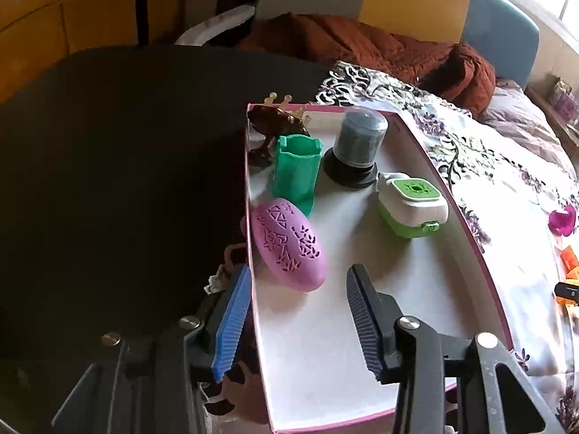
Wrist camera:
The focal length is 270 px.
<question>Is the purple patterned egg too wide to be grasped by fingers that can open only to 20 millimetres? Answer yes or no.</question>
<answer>Yes</answer>
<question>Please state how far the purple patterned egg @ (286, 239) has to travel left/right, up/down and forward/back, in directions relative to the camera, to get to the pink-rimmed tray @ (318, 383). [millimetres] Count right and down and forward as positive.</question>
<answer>+21, +90, -36</answer>
